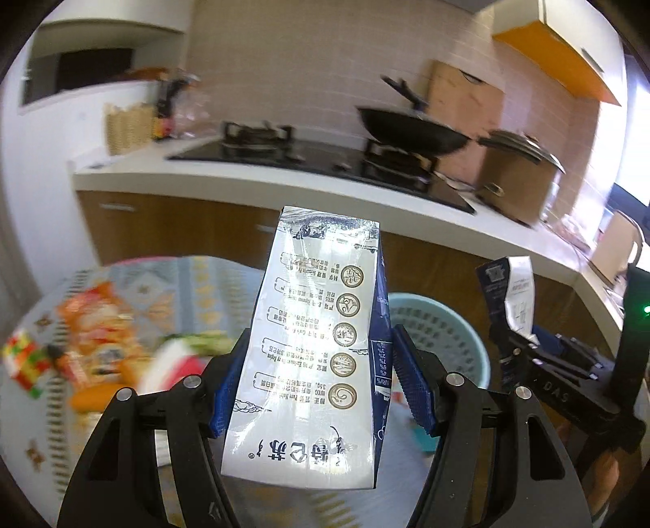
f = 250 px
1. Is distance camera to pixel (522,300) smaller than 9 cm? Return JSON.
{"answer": false}
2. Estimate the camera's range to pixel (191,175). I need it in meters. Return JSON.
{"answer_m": 0.398}
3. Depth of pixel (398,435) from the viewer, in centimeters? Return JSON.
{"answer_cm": 21.4}
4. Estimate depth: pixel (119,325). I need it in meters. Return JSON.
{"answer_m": 0.198}
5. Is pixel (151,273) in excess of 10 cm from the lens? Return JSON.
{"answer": true}
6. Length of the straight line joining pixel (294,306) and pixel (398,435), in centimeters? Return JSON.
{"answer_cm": 21.4}
